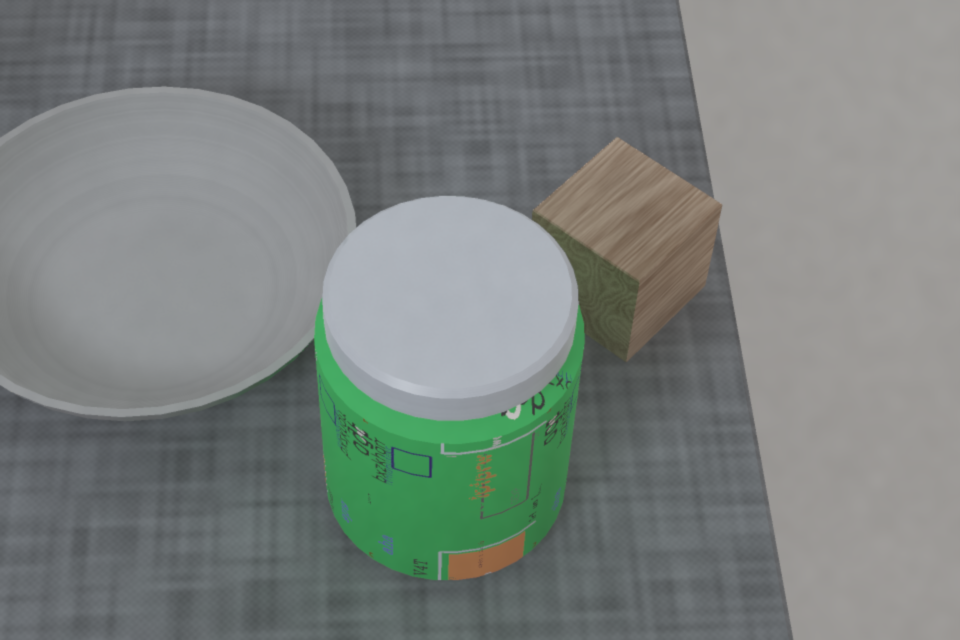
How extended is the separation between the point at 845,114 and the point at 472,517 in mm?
1120

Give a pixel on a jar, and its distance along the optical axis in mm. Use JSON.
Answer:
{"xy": [448, 385], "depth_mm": 476}

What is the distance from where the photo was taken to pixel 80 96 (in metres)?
0.683

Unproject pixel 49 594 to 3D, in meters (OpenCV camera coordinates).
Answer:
(-0.137, 0.087, 0.552)

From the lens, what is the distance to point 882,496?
132.5 cm

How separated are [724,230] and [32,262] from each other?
934 mm

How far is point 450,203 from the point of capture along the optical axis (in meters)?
0.516

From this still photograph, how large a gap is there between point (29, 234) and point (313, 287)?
4.23 inches

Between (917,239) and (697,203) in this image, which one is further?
(917,239)

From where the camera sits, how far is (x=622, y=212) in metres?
0.594

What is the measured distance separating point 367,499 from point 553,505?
6.3cm

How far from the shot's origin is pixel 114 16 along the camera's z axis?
71.0 centimetres

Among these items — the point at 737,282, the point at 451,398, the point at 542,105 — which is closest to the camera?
the point at 451,398

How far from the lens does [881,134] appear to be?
5.089ft

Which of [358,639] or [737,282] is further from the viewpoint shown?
[737,282]

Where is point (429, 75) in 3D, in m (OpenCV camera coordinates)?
(-0.020, -0.098, 0.695)

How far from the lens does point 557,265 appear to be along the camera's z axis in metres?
0.503

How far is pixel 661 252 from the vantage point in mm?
584
